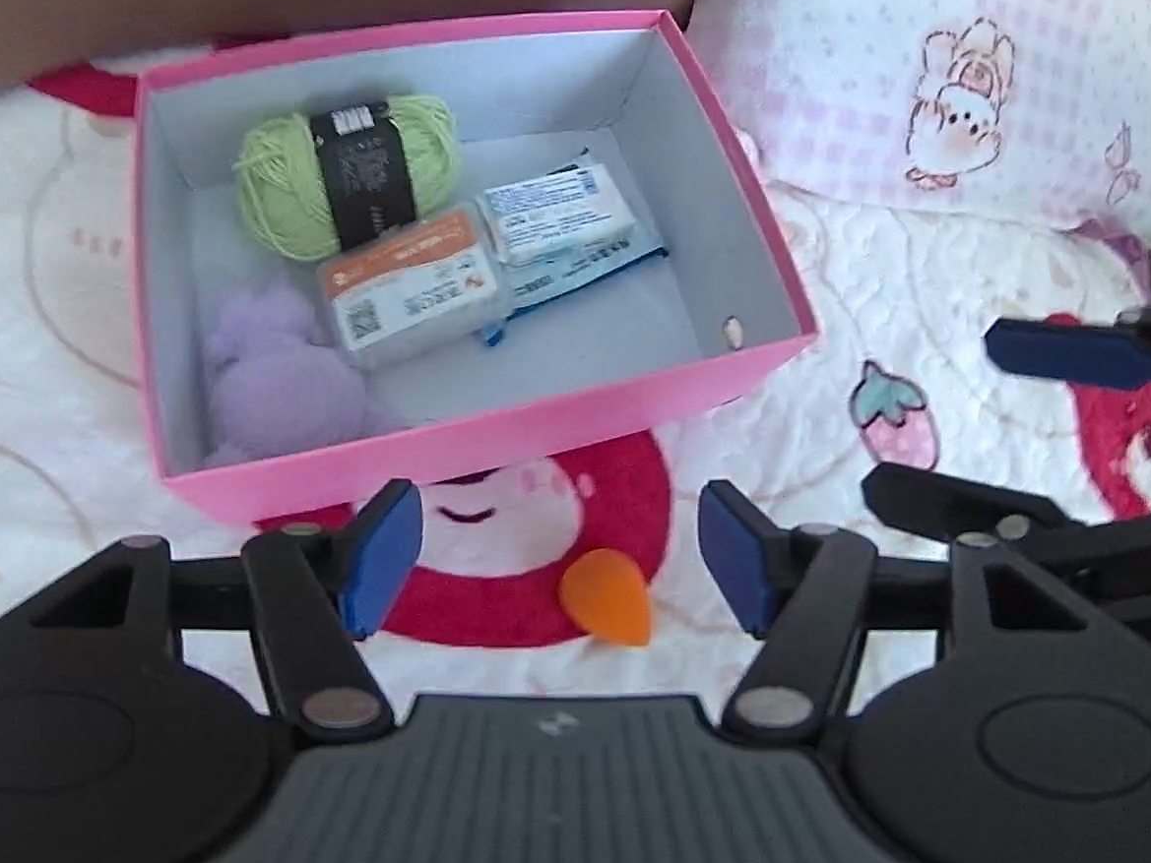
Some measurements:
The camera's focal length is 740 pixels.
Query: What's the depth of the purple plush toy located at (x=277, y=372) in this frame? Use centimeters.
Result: 33.0 centimeters
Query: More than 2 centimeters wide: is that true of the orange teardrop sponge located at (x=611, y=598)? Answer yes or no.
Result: yes
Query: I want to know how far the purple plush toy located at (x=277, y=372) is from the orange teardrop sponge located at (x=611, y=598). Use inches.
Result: 7.6 inches
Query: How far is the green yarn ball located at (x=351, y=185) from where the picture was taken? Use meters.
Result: 0.344 meters
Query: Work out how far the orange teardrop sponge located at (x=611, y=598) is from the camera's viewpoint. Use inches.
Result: 13.1 inches
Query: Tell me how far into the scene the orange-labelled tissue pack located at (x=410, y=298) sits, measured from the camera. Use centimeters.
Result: 35.2 centimeters
